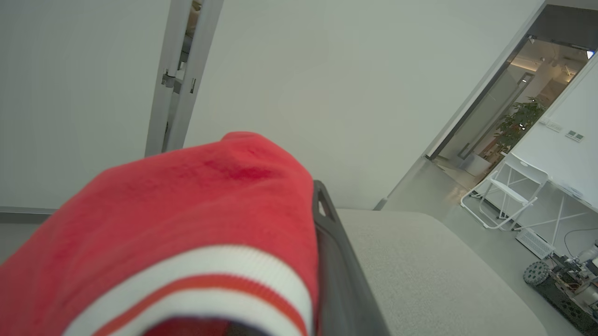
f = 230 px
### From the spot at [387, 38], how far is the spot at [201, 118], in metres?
It comes to 0.51 metres.

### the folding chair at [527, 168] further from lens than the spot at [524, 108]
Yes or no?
No

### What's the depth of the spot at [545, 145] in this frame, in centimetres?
Estimated at 252 centimetres.

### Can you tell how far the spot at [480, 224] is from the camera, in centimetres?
Roughly 240 centimetres.

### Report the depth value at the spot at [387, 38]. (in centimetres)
The camera is 59 centimetres from the spot at [387, 38].

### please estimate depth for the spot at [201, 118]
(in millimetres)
The spot at [201, 118] sits about 543 millimetres away.

